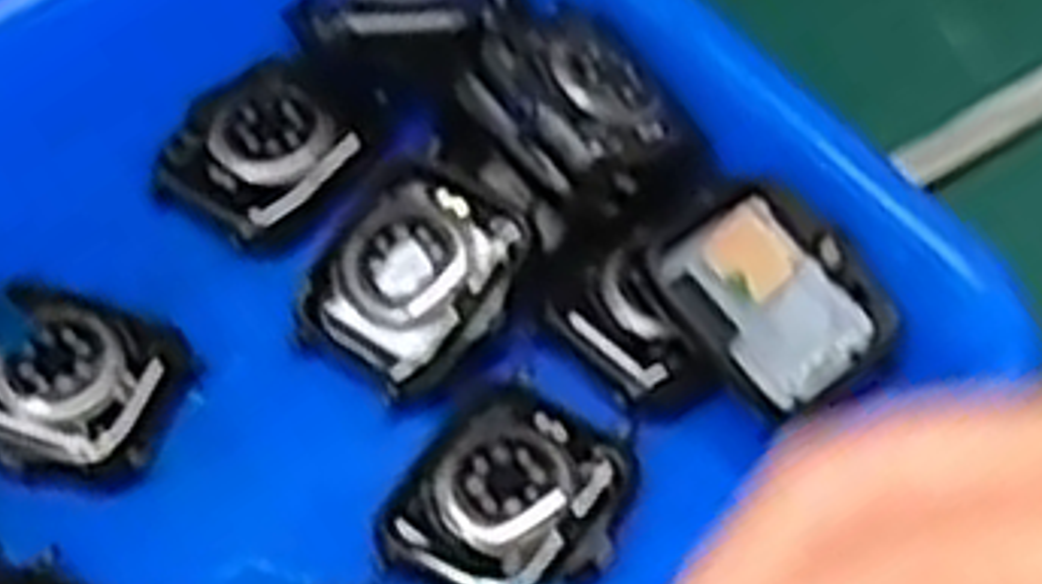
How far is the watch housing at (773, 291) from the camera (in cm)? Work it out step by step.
Endpoints: (703, 207), (844, 402)
Physical size ≈ 4.4 cm
Size in the image = √((844 - 703)² + (402 - 207)²) = 241 px
Focal length ≈ 1950 px
Distance = focal length · physical size / size in the image = 1950 · 4.4 / 241 = 35.6 cm
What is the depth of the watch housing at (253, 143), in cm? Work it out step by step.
Endpoints: (315, 69), (211, 229)
Physical size ≈ 3.9 cm
Size in the image = √((315 - 211)² + (229 - 69)²) = 191 px
Distance = focal length · physical size / size in the image = 1950 · 3.9 / 191 = 39.8 cm
